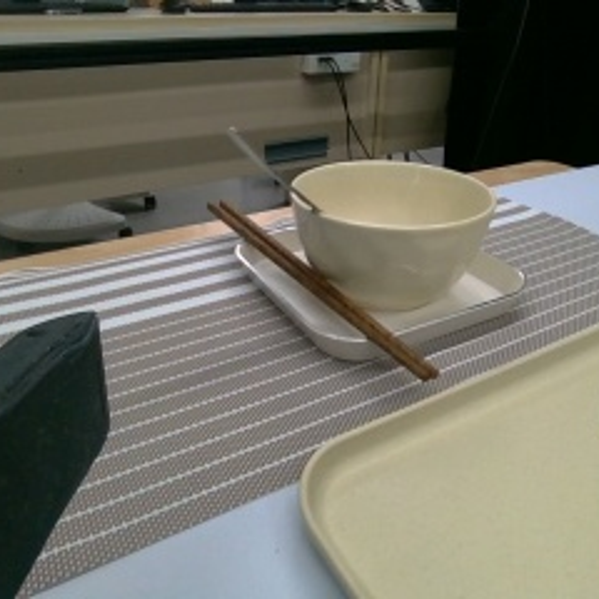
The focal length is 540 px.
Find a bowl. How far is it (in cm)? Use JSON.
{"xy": [390, 240], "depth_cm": 27.7}
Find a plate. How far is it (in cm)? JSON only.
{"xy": [435, 323], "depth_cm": 29.7}
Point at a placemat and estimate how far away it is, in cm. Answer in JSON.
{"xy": [233, 398], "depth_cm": 26.3}
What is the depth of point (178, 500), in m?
0.21
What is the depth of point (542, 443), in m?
0.23
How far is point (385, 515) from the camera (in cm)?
20.1
